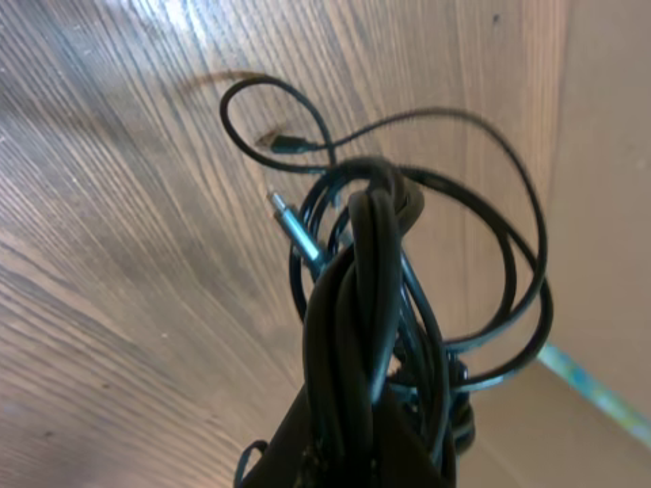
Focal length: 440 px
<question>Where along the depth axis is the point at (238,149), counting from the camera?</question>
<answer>33.8 cm.</answer>
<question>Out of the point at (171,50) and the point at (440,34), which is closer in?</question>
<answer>The point at (171,50).</answer>
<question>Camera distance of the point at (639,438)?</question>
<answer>77.6 cm.</answer>
